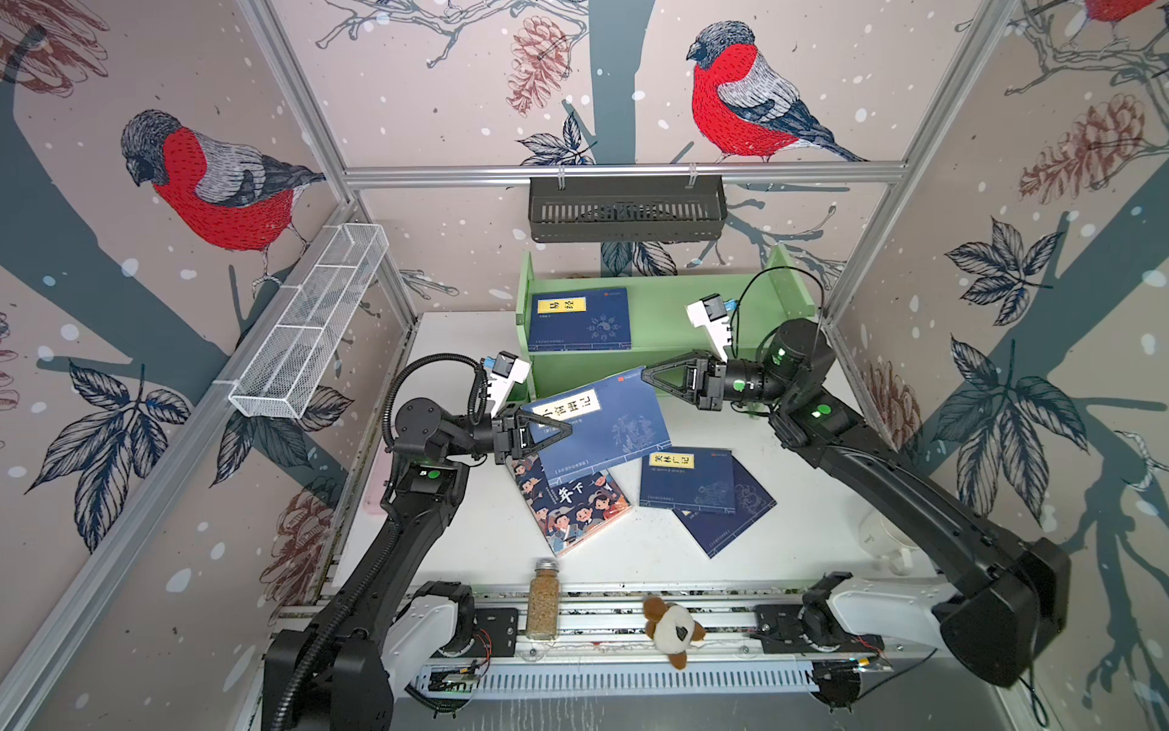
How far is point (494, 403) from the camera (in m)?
0.609
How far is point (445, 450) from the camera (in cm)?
58.0
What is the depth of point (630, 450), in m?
0.626
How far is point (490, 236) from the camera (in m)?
1.081
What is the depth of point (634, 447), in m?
0.626
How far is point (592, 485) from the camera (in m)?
0.887
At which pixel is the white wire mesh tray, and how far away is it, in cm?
(307, 340), 76.3 cm
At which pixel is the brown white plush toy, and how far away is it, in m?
(666, 623), 0.732 m
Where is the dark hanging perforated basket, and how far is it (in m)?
(585, 208), 1.077 m
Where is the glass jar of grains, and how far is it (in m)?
(544, 595), 0.740 m
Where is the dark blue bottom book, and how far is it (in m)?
(713, 530), 0.845 m
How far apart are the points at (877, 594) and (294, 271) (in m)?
1.047
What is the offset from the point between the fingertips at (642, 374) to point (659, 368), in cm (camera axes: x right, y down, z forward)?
2.3, -1.0, -1.1
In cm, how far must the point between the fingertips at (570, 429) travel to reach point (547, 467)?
6.3
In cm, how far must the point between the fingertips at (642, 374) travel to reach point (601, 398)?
6.5
